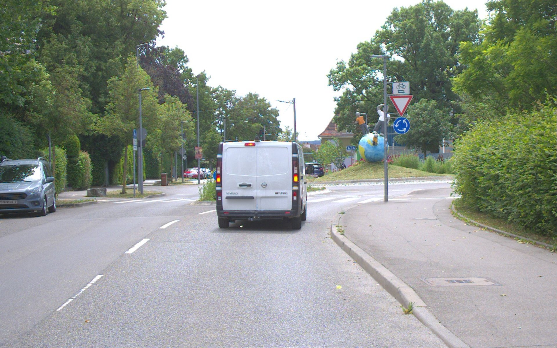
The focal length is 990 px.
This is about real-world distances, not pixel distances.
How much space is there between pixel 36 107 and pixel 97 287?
3409 centimetres

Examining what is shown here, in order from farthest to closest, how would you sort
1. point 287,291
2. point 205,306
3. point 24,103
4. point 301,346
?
point 24,103, point 287,291, point 205,306, point 301,346

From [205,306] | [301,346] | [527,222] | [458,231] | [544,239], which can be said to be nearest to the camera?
[301,346]

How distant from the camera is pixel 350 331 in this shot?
9000 mm

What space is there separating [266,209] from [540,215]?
6.26m

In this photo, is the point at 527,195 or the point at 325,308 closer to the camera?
the point at 325,308

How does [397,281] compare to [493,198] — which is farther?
[493,198]

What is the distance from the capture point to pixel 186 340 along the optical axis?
27.6 ft

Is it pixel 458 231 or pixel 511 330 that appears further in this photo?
pixel 458 231

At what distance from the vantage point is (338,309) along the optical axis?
10281 millimetres

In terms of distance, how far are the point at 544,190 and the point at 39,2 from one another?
28670 millimetres

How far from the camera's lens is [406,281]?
11703 millimetres

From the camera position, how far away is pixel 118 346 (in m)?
8.15

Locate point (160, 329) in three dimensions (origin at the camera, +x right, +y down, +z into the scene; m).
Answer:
(-1.03, 1.41, 8.87)

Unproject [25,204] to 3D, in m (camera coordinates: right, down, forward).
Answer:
(-7.26, 0.97, 28.76)

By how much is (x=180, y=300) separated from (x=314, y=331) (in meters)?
2.37

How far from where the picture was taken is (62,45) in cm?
6605

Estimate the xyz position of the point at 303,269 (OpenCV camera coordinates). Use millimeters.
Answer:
(381, 1384, 13919)

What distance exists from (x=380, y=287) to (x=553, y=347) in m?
4.29

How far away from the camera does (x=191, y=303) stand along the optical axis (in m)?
10.6

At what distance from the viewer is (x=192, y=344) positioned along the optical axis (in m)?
8.26

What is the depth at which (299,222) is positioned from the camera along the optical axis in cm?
2143

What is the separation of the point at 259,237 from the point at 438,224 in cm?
429
